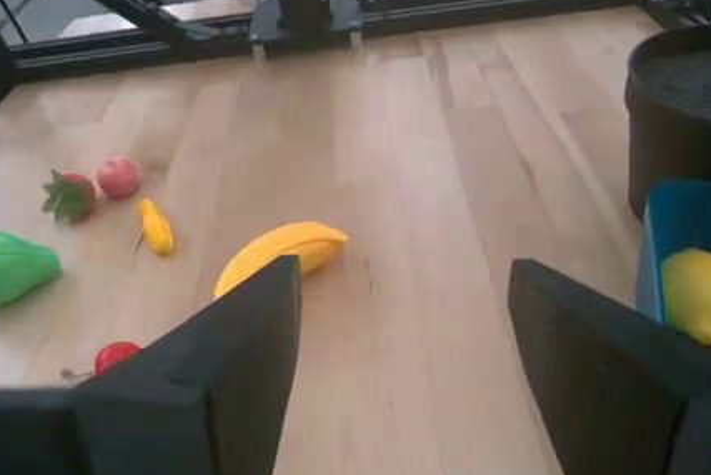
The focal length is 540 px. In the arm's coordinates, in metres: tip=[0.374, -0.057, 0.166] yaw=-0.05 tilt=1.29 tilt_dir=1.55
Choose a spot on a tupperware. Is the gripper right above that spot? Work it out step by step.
Tupperware: pixel (690, 225)
Spot straight below the gripper: below the image
Gap right in the image ≈ 0.159 m
Gap up in the image ≈ 0.149 m
Image right, in the arm's axes = (cos(yaw), sin(yaw)) = (cos(-0.05), sin(-0.05)) = (0.999, -0.050)
Image up, in the arm's axes = (-sin(yaw), cos(yaw)) = (0.050, 0.999)
Move = gap right × image right + gap up × image up = 0.159 × (0.999, -0.050) + 0.149 × (0.050, 0.999) = (0.166, 0.141) m
Goal = tip + move = (0.374, -0.057) + (0.166, 0.141) = (0.540, 0.084) m
Length of the move = √(0.166² + 0.141²) = 0.218 m
Lined up (within 0.02 m)? 0.218 ≥ 0.02, so no
